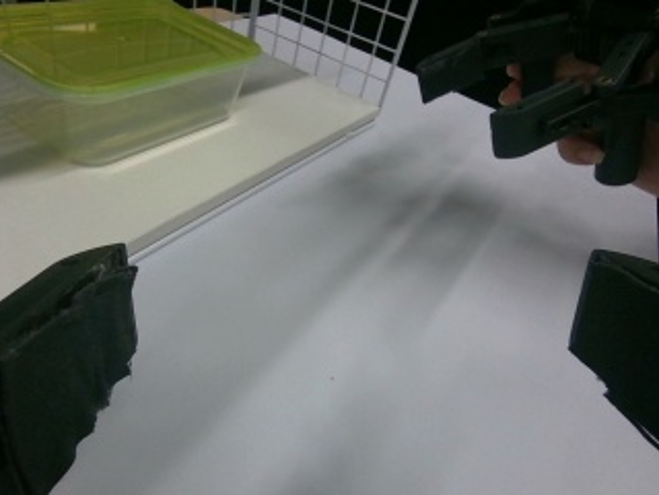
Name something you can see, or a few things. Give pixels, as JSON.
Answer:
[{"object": "container", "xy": [95, 77]}]

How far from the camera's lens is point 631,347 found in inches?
3.13

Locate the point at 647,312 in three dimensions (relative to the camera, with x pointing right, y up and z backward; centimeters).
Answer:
(5.3, -1.1, -7.6)

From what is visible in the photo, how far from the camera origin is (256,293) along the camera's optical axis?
222 millimetres

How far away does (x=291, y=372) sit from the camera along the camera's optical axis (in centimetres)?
19.4

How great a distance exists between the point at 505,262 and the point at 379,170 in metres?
0.12

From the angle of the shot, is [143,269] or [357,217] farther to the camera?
[357,217]

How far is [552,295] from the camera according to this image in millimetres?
286

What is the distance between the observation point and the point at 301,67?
0.47 m

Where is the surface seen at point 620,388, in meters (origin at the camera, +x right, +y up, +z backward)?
(0.052, -0.025, -0.082)

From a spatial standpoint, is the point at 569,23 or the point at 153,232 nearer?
the point at 153,232

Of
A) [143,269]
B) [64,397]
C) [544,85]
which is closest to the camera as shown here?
[64,397]

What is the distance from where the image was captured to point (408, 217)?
12.24 inches

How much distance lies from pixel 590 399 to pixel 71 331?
0.24 meters

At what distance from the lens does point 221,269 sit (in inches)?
9.00

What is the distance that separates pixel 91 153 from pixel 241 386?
0.15m

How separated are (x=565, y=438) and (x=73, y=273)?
216 mm

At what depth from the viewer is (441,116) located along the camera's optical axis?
1.549 feet
